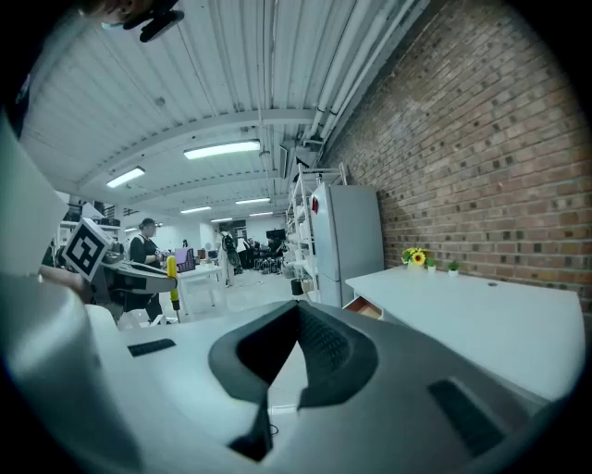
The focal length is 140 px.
what is distance of pixel (x=247, y=262) to the camera
I need it in meters.
Answer:
4.46 m
Determine whether pixel (x=314, y=243) or pixel (x=345, y=275) is closer to the camera.
Answer:
pixel (x=345, y=275)
Pixel (x=373, y=125) — depth in meters?
Answer:
1.10 m
Depth to pixel (x=170, y=193), please. I need it in meters.
Answer:
3.13 m
is pixel (x=384, y=147) behind pixel (x=197, y=152) depth-wise
Answer:
no
